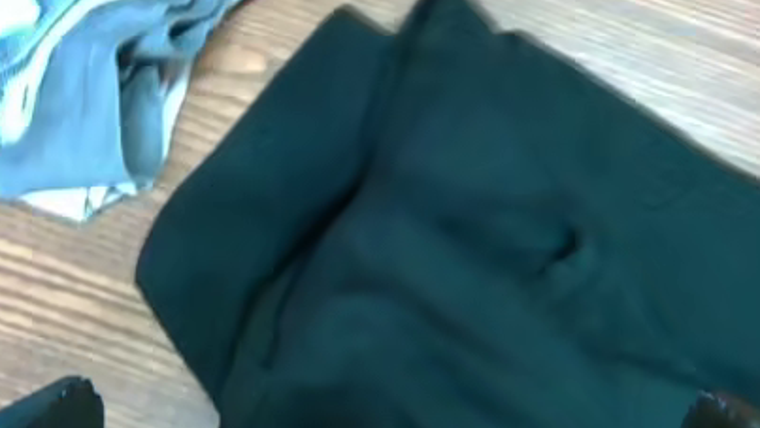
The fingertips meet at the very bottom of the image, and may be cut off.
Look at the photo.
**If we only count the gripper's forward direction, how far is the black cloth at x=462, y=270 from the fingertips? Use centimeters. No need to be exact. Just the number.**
17

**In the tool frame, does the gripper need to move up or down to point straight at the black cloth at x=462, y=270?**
down

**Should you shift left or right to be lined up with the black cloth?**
right

